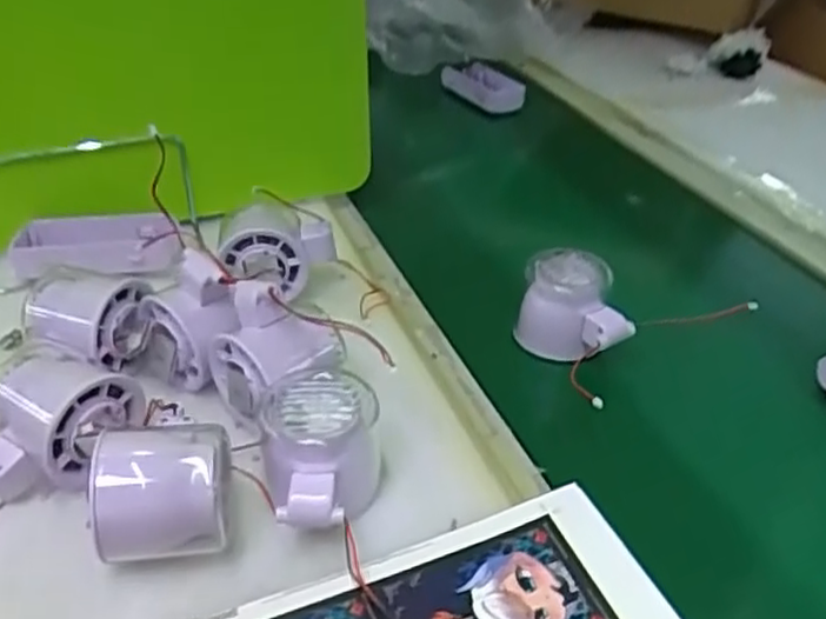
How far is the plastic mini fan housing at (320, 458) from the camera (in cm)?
39.0
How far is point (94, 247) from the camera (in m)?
0.553
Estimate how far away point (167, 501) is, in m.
0.346
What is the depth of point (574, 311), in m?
0.515
